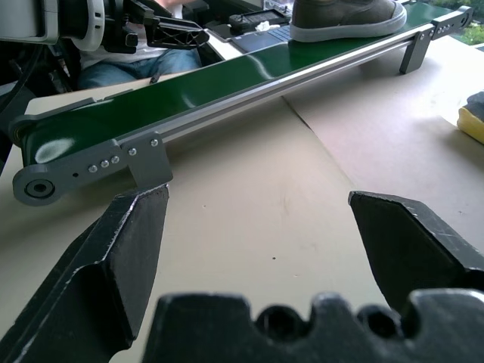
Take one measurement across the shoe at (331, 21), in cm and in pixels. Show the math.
Real span ~ 14.5 cm
Edge pixels: (292, 21), (405, 21)
Span in pixels = 405 - 292 = 113 px
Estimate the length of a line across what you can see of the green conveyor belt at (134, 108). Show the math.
Real span ~ 34.5 cm
Edge pixels: (22, 149), (321, 42)
Span in pixels = sqrt((321 - 22)**2 + (149 - 42)**2) = 318 px
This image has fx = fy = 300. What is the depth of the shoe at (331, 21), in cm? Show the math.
Distance from the camera = focal length * real span / span in pixels = 300 * 14.5 / 113 = 38.5 cm
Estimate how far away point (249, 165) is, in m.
0.350
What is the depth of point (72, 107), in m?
0.296
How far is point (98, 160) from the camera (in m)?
0.253
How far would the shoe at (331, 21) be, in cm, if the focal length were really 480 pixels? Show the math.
Distance from the camera = focal length * real span / span in pixels = 480 * 14.5 / 113 = 61.6 cm
